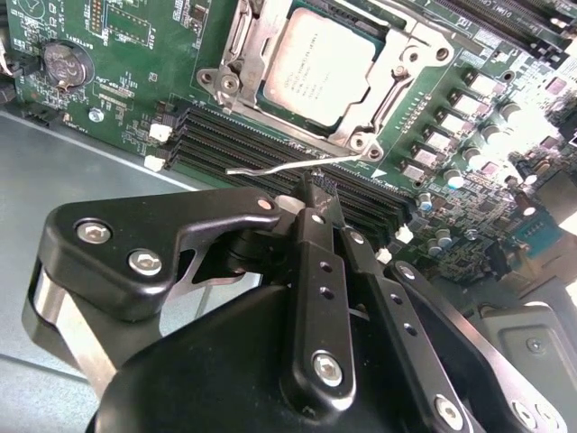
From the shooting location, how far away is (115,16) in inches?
6.35

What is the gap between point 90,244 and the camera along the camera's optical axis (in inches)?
2.77

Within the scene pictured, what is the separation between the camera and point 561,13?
136 millimetres

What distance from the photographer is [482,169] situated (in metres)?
0.19

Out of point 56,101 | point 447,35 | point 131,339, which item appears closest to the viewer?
point 131,339

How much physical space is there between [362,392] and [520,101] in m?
0.16

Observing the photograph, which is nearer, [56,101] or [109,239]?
[109,239]

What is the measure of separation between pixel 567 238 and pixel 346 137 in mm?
134

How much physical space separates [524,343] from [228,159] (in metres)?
0.18

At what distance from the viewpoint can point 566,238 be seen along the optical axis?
0.630 feet

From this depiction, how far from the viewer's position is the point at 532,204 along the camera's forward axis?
0.618 ft

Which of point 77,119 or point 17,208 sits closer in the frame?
point 17,208

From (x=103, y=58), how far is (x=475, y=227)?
225 millimetres

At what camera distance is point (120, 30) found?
0.17 m

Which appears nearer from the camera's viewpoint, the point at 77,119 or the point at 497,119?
the point at 497,119

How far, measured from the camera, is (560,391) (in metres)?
0.15

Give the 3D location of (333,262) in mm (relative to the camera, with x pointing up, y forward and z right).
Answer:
(-13, 98, 12)

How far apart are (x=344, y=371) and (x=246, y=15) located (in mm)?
142

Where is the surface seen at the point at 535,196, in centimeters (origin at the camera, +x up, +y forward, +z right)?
(1.0, 19.4, 13.6)

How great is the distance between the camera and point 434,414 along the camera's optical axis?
0.204 ft

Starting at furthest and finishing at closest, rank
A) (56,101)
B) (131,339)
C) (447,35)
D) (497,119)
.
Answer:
(56,101), (497,119), (447,35), (131,339)

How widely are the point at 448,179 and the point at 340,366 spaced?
149 millimetres

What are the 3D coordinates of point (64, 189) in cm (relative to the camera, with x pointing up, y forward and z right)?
(1.2, 17.6, -11.1)
